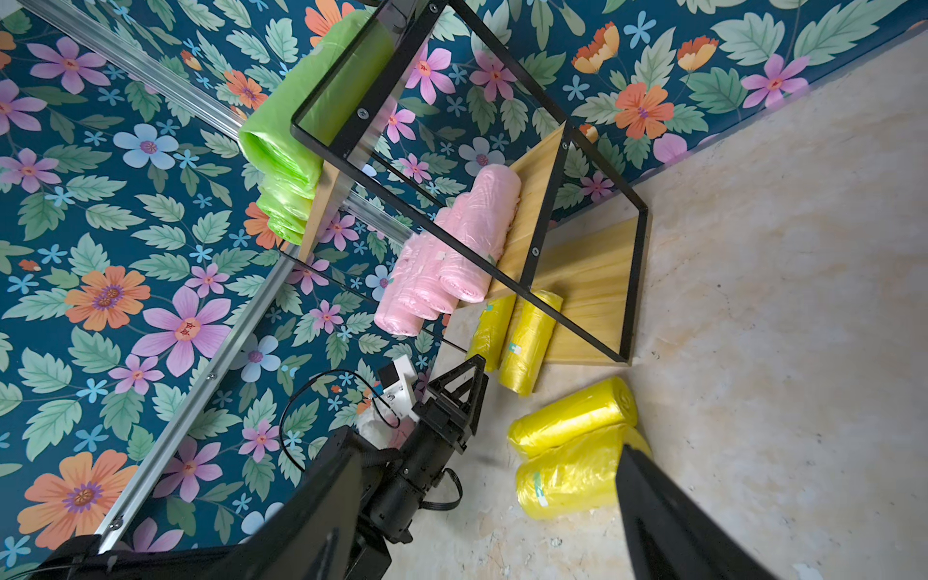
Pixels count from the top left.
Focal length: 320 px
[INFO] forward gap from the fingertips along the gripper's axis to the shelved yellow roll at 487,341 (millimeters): 368
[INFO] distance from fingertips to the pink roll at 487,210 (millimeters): 257
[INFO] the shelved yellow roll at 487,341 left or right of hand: right
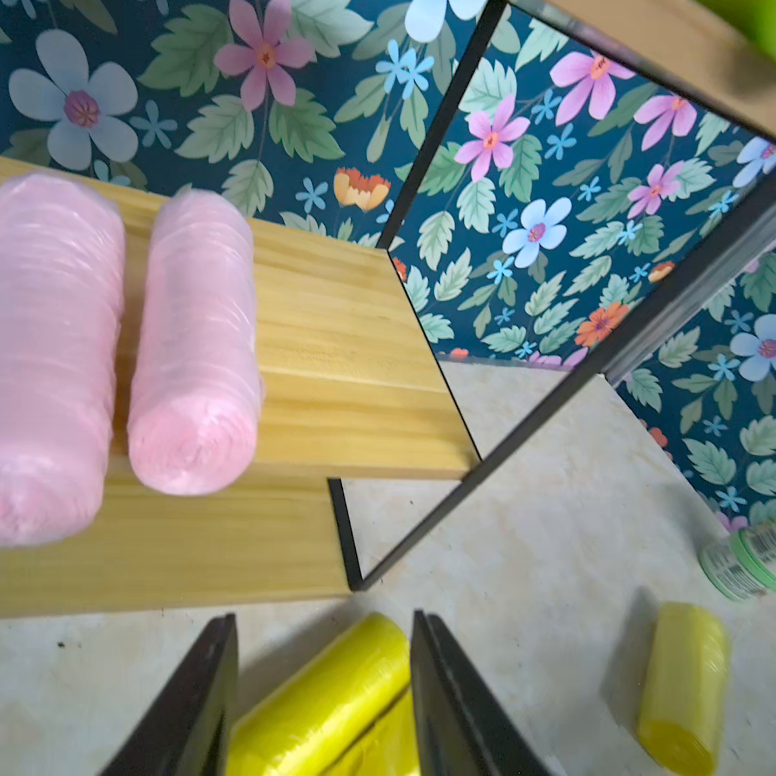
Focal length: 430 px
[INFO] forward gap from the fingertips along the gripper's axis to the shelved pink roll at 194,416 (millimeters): 56
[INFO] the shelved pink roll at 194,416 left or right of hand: left
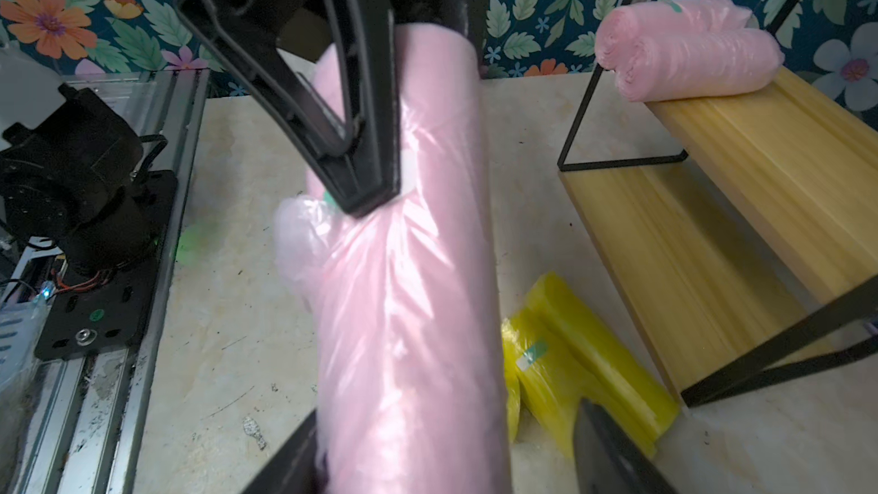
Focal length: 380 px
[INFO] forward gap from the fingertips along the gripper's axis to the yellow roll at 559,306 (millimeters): 205
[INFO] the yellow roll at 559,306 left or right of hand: right
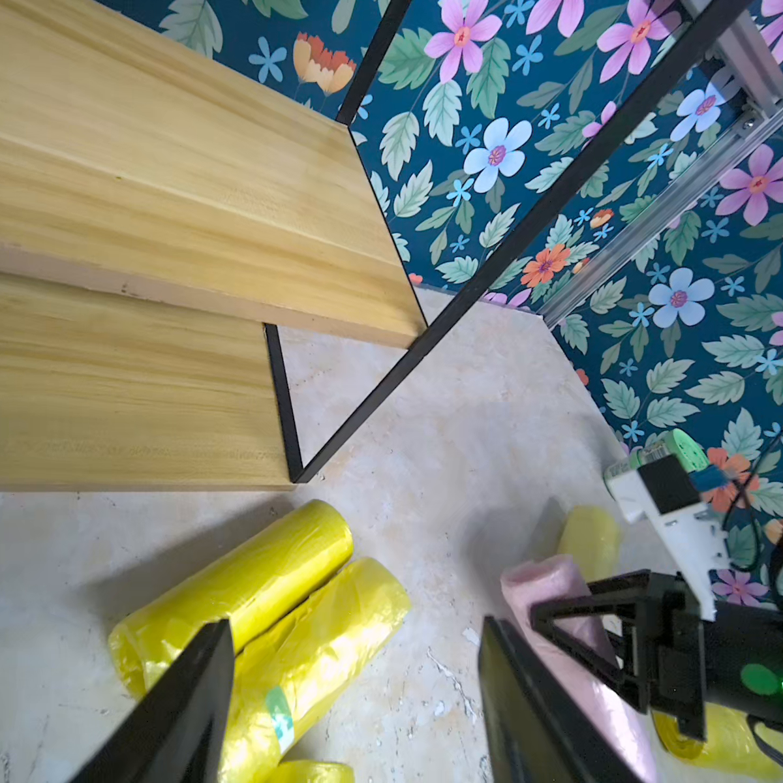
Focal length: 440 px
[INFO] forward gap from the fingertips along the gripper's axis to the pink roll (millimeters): 158
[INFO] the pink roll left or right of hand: right
